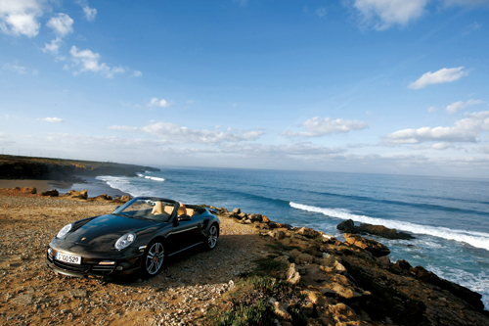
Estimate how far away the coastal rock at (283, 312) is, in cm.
366.8
